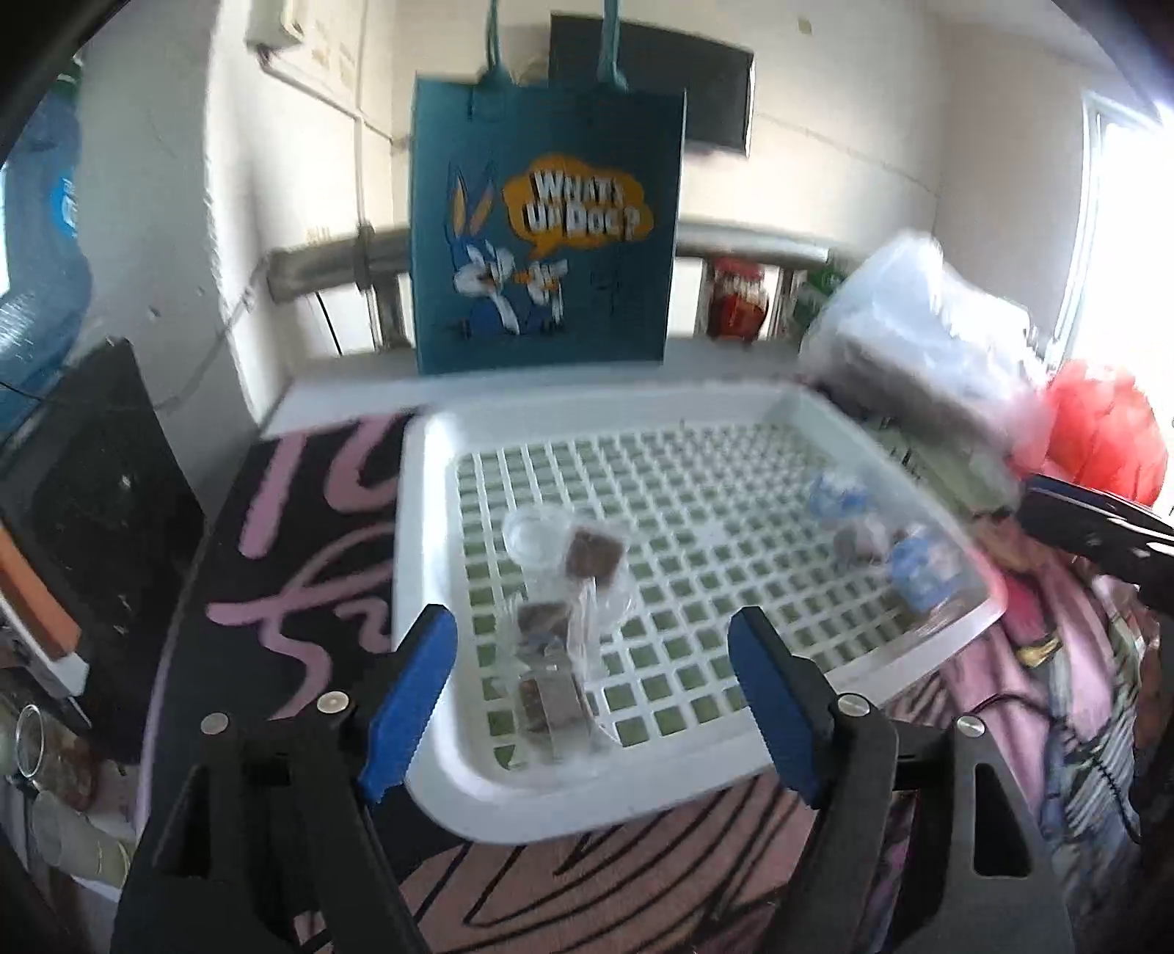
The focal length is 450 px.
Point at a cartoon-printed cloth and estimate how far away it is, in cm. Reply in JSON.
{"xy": [287, 610], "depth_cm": 19.1}
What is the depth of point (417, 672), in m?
0.086
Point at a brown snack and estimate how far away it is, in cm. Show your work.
Position in the image: (593, 555)
Edge pixels: (568, 549), (618, 566)
Size in pixels = sqrt((618 - 568)**2 + (566 - 549)**2) = 53 px
Real size ~ 2.2 cm
Distance = focal length * real size / size in pixels = 450 * 2.2 / 53 = 18.7 cm
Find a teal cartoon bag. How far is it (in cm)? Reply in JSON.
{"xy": [544, 194], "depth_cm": 34.7}
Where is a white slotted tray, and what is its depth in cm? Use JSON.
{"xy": [706, 472], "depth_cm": 28.7}
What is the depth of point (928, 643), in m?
0.154
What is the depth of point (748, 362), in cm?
47.9
